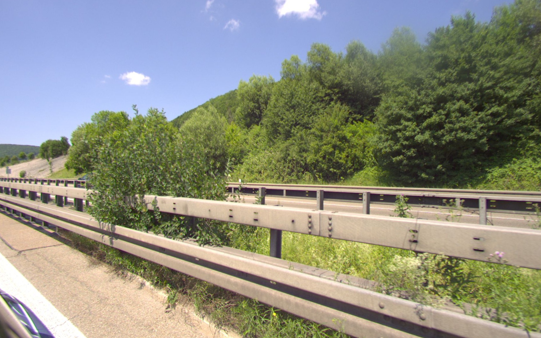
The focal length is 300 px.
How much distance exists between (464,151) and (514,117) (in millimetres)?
3155

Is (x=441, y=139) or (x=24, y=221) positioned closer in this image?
(x=24, y=221)

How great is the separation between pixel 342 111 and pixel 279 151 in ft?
23.8

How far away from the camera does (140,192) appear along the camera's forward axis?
427 cm

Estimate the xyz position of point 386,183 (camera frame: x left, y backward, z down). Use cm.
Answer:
(-885, -2322, 108)

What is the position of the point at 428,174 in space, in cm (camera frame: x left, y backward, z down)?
(-1122, -2161, 39)

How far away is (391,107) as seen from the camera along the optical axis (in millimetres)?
21123

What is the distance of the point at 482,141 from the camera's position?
1844cm

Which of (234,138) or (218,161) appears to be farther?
(234,138)

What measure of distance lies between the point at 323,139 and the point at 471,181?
11331 mm

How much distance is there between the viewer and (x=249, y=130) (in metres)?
41.9

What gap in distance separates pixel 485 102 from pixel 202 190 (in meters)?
22.7

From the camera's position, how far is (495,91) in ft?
62.0

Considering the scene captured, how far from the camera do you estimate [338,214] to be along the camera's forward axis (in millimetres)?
11042

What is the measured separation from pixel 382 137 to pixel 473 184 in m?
6.47

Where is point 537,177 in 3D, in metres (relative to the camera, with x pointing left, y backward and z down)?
(-15.55, -17.76, 0.47)

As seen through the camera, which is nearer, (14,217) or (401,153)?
(14,217)

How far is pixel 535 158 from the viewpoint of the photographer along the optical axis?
18.8 metres

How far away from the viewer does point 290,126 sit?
31.4 m

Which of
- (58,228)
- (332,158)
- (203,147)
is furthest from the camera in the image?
(332,158)

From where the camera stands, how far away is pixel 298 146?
28.6 metres

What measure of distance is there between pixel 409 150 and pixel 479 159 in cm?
481

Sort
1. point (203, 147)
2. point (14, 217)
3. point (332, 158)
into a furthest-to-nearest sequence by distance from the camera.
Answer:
1. point (332, 158)
2. point (14, 217)
3. point (203, 147)
